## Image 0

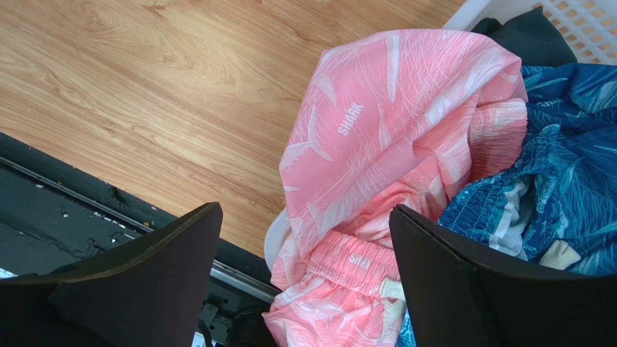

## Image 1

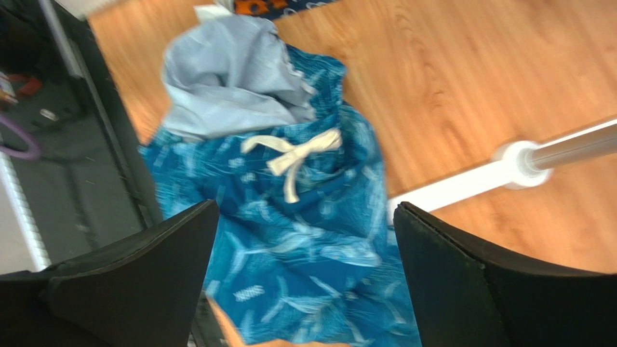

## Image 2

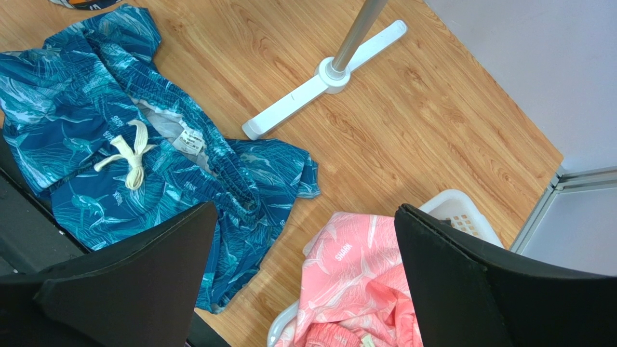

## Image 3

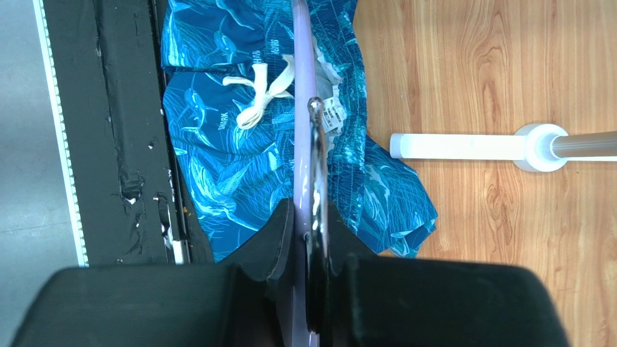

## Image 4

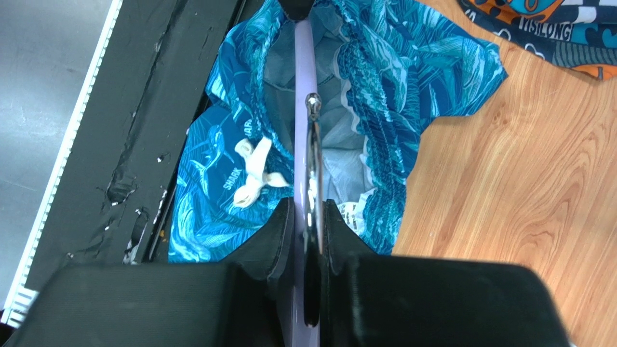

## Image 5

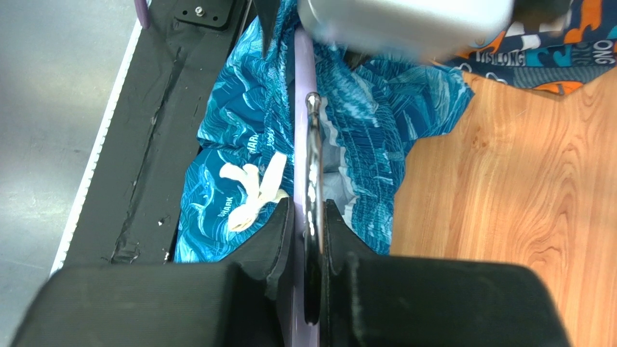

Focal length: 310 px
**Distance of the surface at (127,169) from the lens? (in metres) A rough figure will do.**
0.37 meters

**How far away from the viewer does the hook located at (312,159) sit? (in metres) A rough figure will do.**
0.13 meters

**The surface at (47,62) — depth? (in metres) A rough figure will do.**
0.39 meters

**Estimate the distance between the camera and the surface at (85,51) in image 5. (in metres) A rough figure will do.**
0.39 meters

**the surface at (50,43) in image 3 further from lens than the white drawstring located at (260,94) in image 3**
Yes

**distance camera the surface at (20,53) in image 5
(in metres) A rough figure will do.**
0.40 meters

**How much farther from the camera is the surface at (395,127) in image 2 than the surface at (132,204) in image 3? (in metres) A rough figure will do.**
0.19 meters

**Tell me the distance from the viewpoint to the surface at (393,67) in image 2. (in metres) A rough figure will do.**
0.59 meters

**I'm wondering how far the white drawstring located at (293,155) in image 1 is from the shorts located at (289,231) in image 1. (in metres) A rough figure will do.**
0.08 meters

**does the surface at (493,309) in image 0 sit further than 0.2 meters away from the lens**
No

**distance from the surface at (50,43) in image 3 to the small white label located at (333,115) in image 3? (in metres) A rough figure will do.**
0.34 meters

